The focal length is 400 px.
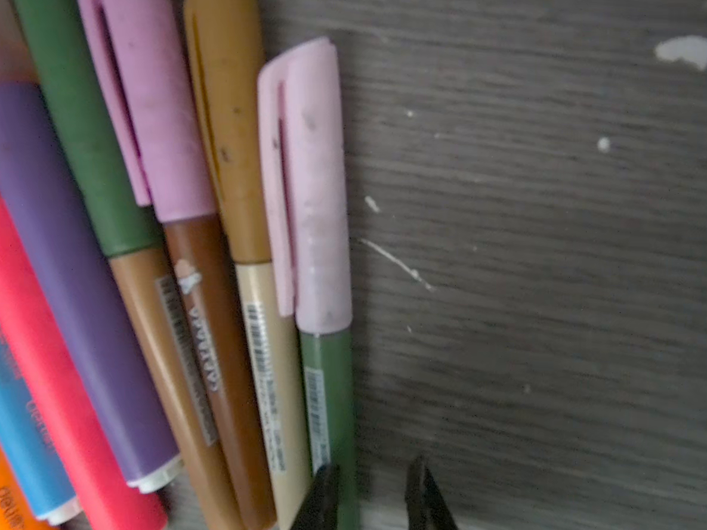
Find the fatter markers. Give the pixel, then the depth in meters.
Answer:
(65, 242), 0.099 meters

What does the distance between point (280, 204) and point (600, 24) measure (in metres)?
0.07

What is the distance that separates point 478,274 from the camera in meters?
0.09

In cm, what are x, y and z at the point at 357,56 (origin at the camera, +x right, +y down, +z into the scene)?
(0.1, -4.4, 8.8)

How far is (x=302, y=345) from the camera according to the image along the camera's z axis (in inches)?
3.83

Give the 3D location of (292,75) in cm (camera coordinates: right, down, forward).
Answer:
(-1.2, -3.5, 8.0)

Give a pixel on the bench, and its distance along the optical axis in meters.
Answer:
(666, 296), 0.086 meters

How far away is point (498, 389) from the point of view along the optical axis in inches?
3.88

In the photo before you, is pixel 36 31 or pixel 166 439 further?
pixel 166 439

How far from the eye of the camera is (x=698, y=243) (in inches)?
3.27

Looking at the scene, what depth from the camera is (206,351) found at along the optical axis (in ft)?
0.33

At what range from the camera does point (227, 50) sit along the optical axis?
0.270 ft

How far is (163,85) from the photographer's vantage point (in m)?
0.09

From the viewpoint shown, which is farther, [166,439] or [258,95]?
[166,439]

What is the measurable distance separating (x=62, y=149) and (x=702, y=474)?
6.72 inches

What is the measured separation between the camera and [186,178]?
0.299 feet

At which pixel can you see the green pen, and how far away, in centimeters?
(332, 388), 9.7 centimeters

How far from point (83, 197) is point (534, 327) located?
0.362 feet

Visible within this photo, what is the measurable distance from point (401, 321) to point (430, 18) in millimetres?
65
